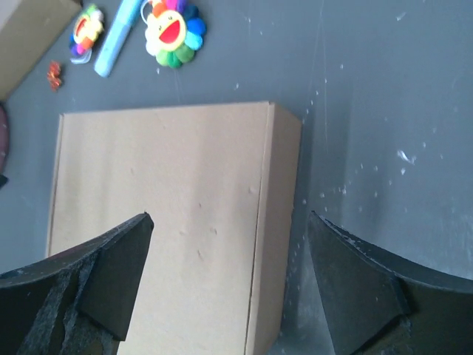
(1) Counting everything to the gripper's right as seen by the camera, is the rainbow flower toy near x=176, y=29 one of the things counted?
Solution: No
(2) Nudging the rainbow flower toy sideways with fingers on its right side in the camera's view: toward the gripper or away from the gripper?
Solution: Away from the gripper
